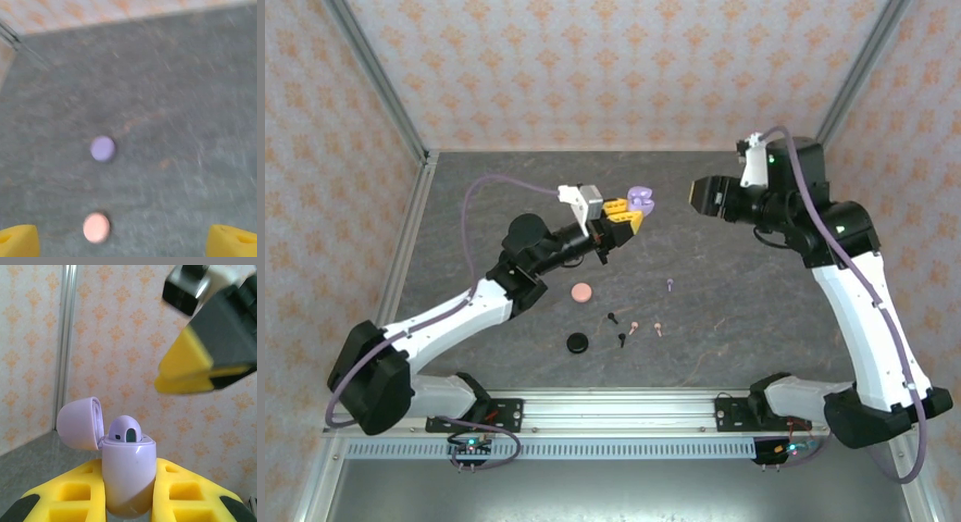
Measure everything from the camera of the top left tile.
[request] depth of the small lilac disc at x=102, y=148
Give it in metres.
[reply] 0.552 m
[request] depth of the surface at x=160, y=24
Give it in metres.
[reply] 0.641 m
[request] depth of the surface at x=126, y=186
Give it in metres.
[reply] 0.518 m
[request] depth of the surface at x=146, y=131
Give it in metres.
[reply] 0.546 m
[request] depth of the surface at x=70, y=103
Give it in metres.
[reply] 0.666 m
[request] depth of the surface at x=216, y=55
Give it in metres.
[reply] 0.545 m
